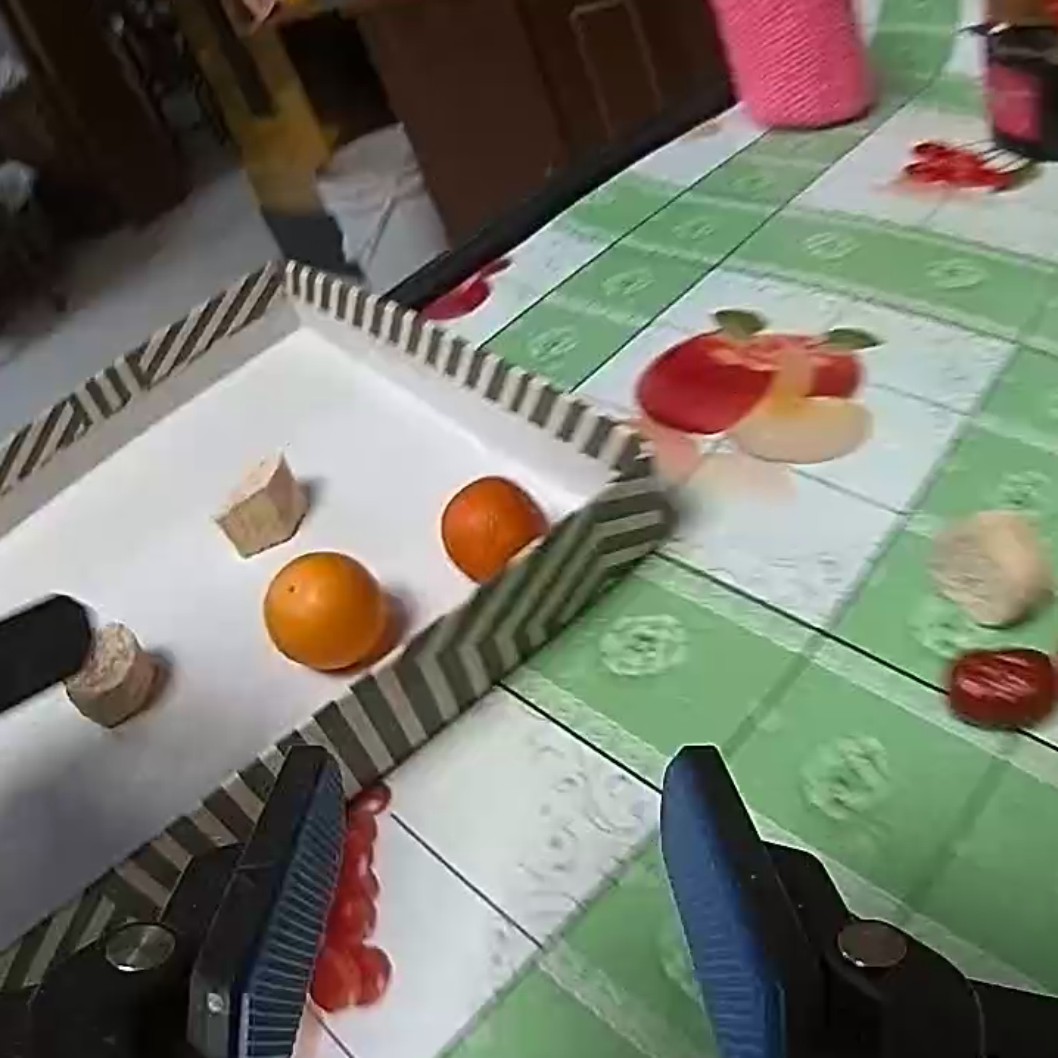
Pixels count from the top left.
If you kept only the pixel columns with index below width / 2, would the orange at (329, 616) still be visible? yes
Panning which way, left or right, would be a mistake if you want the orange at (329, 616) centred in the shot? right
